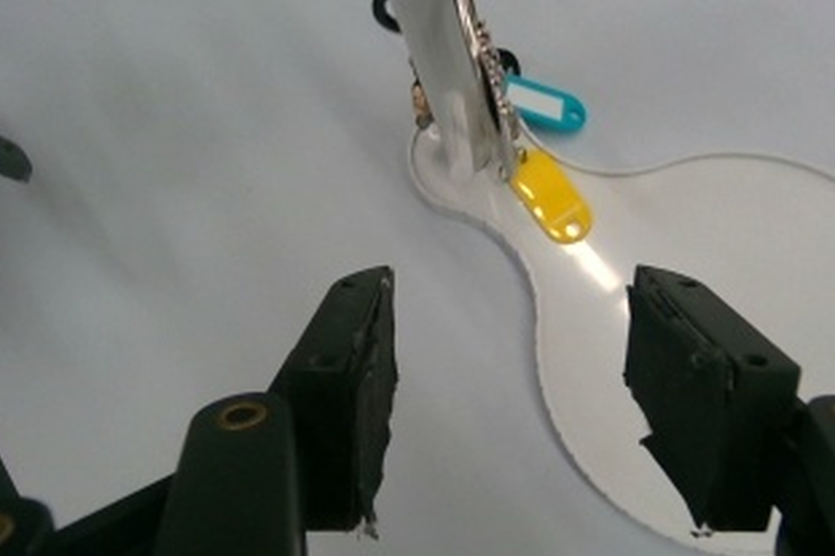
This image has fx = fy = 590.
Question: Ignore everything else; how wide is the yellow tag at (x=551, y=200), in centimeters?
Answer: 2.2 cm.

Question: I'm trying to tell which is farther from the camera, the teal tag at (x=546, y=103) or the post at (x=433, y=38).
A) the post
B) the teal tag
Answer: B)

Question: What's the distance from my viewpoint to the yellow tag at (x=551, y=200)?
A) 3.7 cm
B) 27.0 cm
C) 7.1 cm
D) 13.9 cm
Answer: B)

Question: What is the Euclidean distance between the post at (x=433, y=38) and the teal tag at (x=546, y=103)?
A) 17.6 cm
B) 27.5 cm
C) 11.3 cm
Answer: C)

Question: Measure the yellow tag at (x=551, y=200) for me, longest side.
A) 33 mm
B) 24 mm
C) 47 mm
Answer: C)

